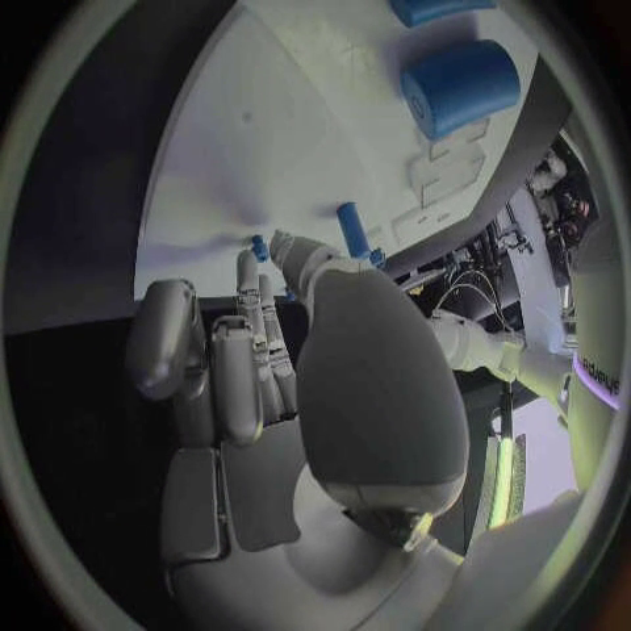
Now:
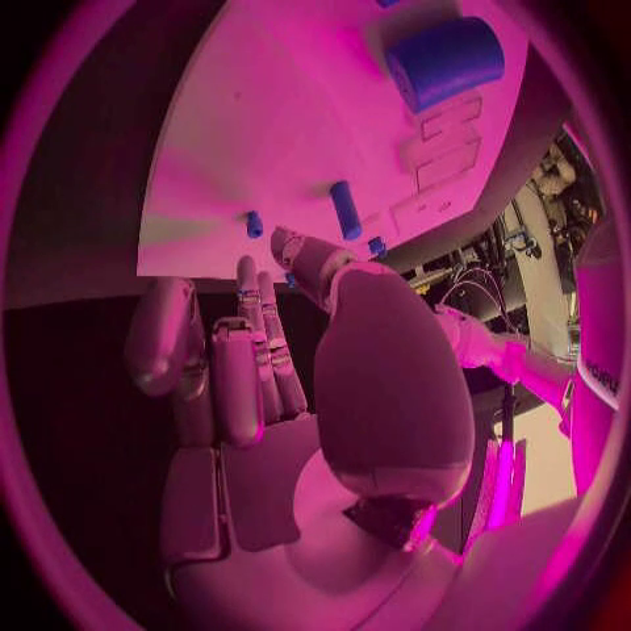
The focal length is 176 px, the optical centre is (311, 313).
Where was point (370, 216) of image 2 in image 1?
[372, 230]
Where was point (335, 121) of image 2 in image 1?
[347, 141]
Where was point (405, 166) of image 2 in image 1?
[410, 183]
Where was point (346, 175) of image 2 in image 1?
[353, 194]
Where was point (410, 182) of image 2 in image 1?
[413, 197]
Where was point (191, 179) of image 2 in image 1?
[192, 201]
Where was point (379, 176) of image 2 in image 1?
[384, 193]
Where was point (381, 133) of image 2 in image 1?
[390, 152]
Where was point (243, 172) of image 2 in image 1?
[249, 194]
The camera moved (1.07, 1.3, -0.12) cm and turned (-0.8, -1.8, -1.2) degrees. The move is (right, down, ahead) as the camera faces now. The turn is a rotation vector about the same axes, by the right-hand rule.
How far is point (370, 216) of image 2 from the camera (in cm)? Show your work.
Same point in image 1: (372, 230)
Lens distortion: too large to triangulate
Depth ≈ 20.4 cm
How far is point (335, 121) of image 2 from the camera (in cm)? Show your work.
Same point in image 1: (347, 141)
Lens distortion: too large to triangulate
Depth ≈ 8.4 cm
